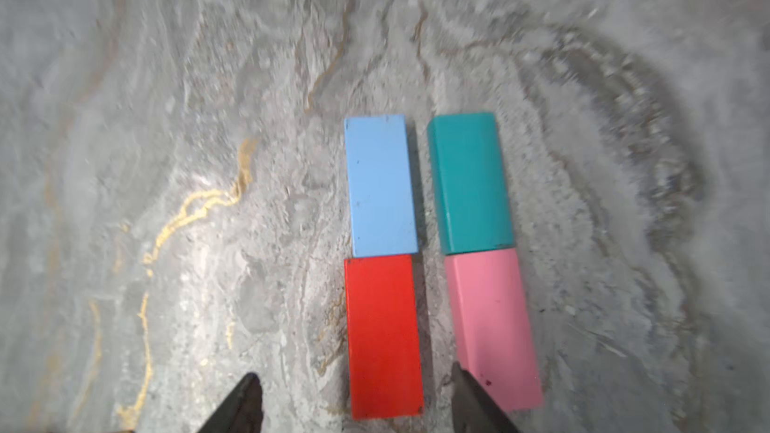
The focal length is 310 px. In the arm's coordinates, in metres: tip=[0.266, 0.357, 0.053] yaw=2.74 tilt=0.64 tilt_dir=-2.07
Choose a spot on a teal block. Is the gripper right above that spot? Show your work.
Teal block: at (465, 148)
Where the gripper would land: (355, 359)
Error right in the image ≈ 0.049 m
Error up in the image ≈ 0.085 m
Image right, in the arm's axes = (cos(yaw), sin(yaw)) = (cos(2.74), sin(2.74)) = (-0.920, 0.391)
Image up, in the arm's axes = (-sin(yaw), cos(yaw)) = (-0.391, -0.920)
Move = error right * image right + error up * image up = 0.049 * (-0.920, 0.391) + 0.085 * (-0.391, -0.920) = (-0.078, -0.059) m
Target = tip + move = (0.266, 0.357) + (-0.078, -0.059) = (0.188, 0.298) m
Distance to move = sqrt((-0.078)^2 + (-0.059)^2) = 0.098 m
Lined up (within 0.02 m)? 0.098 >= 0.02, so no
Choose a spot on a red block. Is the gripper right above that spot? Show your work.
Red block: at (384, 341)
Where the gripper would land: (355, 359)
Error right in the image ≈ 0.012 m
Error up in the image ≈ 0.007 m
Image right, in the arm's axes = (cos(yaw), sin(yaw)) = (cos(2.74), sin(2.74)) = (-0.920, 0.391)
Image up, in the arm's axes = (-sin(yaw), cos(yaw)) = (-0.391, -0.920)
Move = error right * image right + error up * image up = 0.012 * (-0.920, 0.391) + 0.007 * (-0.391, -0.920) = (-0.014, -0.002) m
Target = tip + move = (0.266, 0.357) + (-0.014, -0.002) = (0.252, 0.355) m
Distance to move = sqrt((-0.014)^2 + (-0.002)^2) = 0.014 m
Lined up (within 0.02 m)? 0.014 < 0.02, so yes
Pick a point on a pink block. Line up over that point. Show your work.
Pink block: at (493, 333)
Where the gripper would land: (355, 359)
Error right in the image ≈ 0.058 m
Error up in the image ≈ 0.010 m
Image right, in the arm's axes = (cos(yaw), sin(yaw)) = (cos(2.74), sin(2.74)) = (-0.920, 0.391)
Image up, in the arm's axes = (-sin(yaw), cos(yaw)) = (-0.391, -0.920)
Move = error right * image right + error up * image up = 0.058 * (-0.920, 0.391) + 0.010 * (-0.391, -0.920) = (-0.057, 0.013) m
Target = tip + move = (0.266, 0.357) + (-0.057, 0.013) = (0.209, 0.370) m
Distance to move = sqrt((-0.057)^2 + 0.013^2) = 0.058 m
Lined up before moving (within 0.02 m)? 0.058 >= 0.02, so no
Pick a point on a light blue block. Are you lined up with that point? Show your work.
Light blue block: at (380, 195)
Where the gripper would land: (355, 359)
Error right in the image ≈ 0.011 m
Error up in the image ≈ 0.064 m
Image right, in the arm's axes = (cos(yaw), sin(yaw)) = (cos(2.74), sin(2.74)) = (-0.920, 0.391)
Image up, in the arm's axes = (-sin(yaw), cos(yaw)) = (-0.391, -0.920)
Move = error right * image right + error up * image up = 0.011 * (-0.920, 0.391) + 0.064 * (-0.391, -0.920) = (-0.035, -0.055) m
Target = tip + move = (0.266, 0.357) + (-0.035, -0.055) = (0.231, 0.302) m
Distance to move = sqrt((-0.035)^2 + (-0.055)^2) = 0.065 m
Lined up (within 0.02 m)? 0.065 >= 0.02, so no
